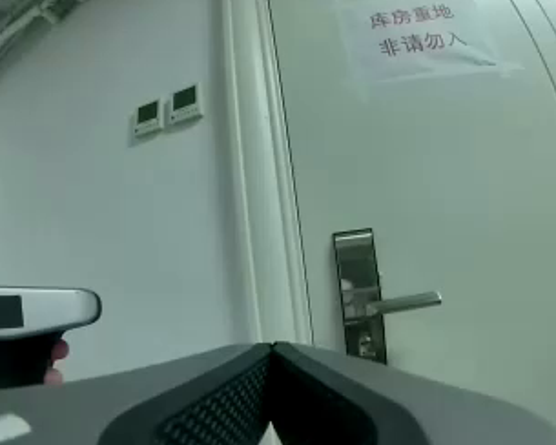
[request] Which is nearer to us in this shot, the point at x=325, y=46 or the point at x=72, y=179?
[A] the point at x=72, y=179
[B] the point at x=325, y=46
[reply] B
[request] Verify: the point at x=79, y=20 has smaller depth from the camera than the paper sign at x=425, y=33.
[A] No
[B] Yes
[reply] A
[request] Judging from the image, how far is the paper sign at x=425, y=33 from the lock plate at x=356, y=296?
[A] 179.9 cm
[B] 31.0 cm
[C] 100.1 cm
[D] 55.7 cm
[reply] D
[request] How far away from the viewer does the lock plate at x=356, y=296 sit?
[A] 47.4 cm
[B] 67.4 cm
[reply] A
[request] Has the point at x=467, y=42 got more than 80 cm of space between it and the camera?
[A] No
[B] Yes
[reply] A
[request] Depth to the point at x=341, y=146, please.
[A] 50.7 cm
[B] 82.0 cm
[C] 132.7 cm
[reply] A
